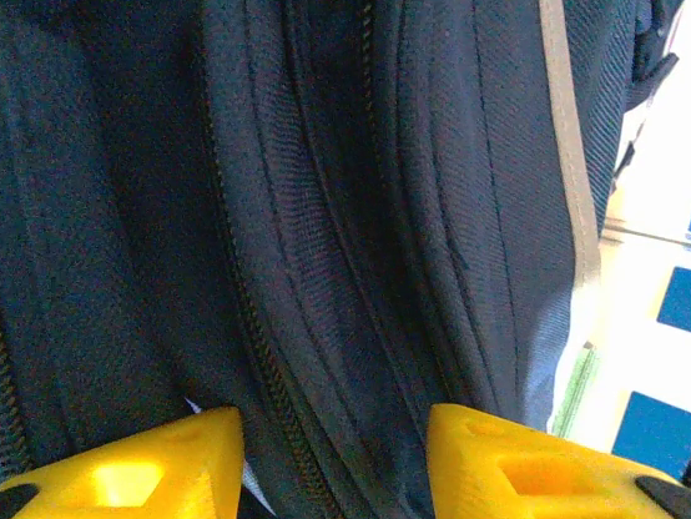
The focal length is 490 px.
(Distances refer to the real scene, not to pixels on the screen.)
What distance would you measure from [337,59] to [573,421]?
54.2cm

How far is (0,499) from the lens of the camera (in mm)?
62

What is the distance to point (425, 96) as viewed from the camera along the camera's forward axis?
0.08 m

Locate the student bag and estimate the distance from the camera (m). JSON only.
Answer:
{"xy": [338, 223], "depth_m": 0.088}

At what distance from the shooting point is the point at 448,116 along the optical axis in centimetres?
8.4

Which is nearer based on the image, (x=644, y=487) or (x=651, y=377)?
(x=644, y=487)

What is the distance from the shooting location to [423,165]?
0.08m

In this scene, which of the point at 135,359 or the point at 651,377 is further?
the point at 651,377

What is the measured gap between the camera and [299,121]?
0.259 feet

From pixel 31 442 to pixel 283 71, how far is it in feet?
0.23

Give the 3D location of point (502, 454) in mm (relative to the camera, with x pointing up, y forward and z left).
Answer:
(-28, 73, -23)

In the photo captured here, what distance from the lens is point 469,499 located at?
0.07m

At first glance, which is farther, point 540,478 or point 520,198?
point 520,198

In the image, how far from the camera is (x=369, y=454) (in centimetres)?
9.8

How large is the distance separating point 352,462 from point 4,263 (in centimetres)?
6.8

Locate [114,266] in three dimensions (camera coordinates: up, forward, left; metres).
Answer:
(-0.001, 0.079, 0.038)

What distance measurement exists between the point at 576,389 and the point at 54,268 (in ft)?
1.84

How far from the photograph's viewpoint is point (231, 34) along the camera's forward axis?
6.8 cm
